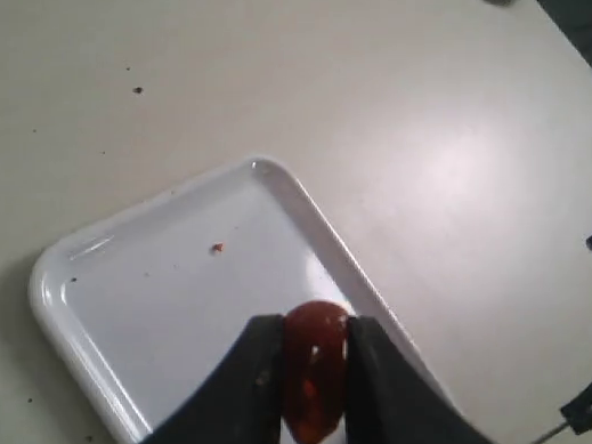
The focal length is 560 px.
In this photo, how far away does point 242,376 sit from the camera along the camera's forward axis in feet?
0.295

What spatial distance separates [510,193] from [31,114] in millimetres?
445

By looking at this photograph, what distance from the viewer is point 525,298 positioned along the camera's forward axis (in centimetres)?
50.7

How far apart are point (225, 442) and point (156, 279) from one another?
10.07 inches

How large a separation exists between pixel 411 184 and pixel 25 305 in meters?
0.319

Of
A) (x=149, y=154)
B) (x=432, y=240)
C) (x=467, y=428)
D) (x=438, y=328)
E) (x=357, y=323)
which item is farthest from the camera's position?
(x=432, y=240)

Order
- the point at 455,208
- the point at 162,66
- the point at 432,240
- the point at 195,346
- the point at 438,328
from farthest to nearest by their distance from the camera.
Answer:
the point at 455,208 > the point at 432,240 > the point at 438,328 > the point at 162,66 > the point at 195,346

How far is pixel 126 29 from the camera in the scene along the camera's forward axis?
0.387m

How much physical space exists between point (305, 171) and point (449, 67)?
287 mm

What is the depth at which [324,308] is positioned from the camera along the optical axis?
4.50 inches

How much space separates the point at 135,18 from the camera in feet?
1.297

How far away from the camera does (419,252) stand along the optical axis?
0.454m

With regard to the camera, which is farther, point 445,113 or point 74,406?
point 445,113

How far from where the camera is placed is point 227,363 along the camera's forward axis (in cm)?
9.4

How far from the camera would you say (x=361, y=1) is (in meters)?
0.570

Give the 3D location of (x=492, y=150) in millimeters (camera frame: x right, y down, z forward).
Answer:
(207, -76, 587)

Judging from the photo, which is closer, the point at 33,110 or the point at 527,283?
the point at 33,110

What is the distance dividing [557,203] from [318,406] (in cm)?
58.7

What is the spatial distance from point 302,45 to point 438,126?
0.528 ft

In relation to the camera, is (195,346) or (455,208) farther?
(455,208)

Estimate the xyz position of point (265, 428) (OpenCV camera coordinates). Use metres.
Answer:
(-0.005, 0.032, 0.089)

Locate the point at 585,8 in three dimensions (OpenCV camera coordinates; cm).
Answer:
(163.5, -120.4, 311.9)

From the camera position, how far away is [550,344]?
0.500m
